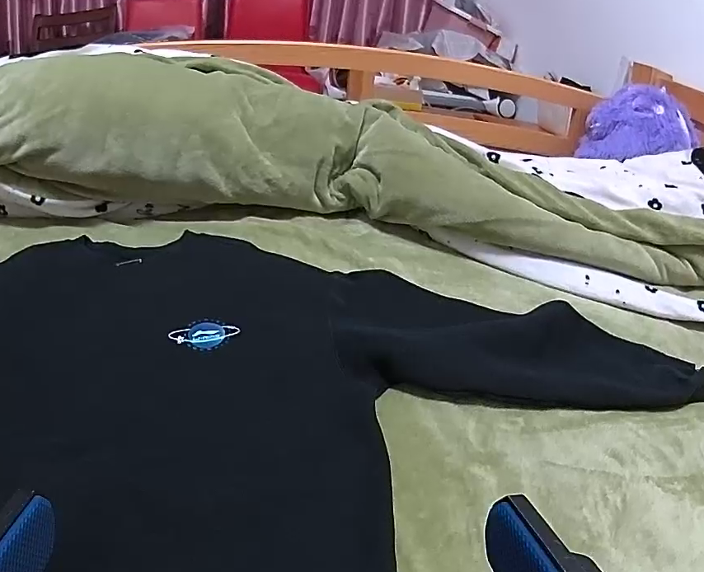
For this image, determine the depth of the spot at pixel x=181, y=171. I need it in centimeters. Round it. 71 cm.
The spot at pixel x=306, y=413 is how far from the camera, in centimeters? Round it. 43 cm.
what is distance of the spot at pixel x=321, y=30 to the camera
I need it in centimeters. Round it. 229 cm.
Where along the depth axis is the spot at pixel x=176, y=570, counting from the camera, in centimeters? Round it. 28 cm.
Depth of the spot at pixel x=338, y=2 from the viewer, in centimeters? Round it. 224 cm.
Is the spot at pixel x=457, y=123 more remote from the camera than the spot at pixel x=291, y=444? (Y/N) Y.
